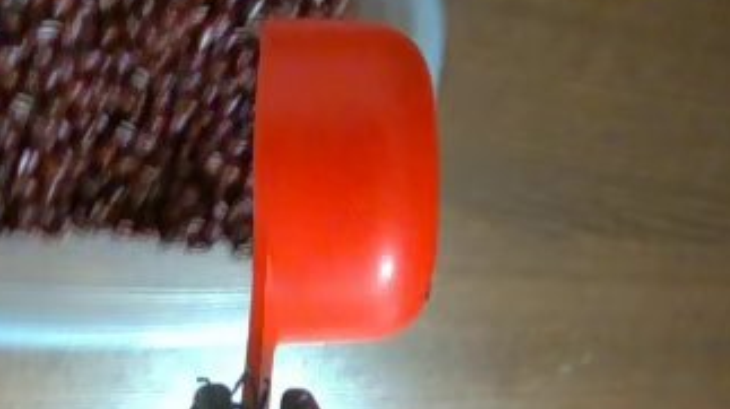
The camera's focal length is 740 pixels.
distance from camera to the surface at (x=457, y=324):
32 cm
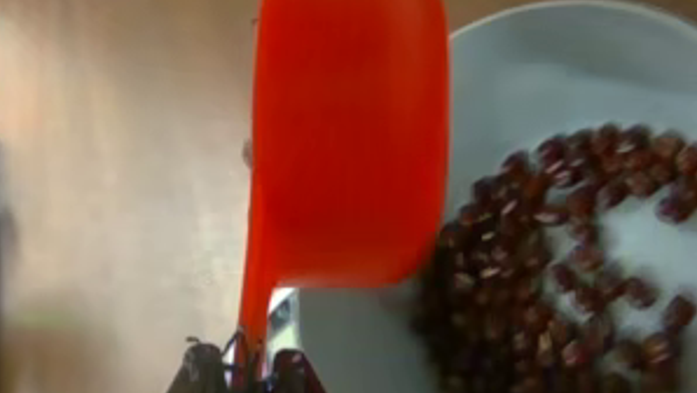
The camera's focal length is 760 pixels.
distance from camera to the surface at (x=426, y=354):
22 cm
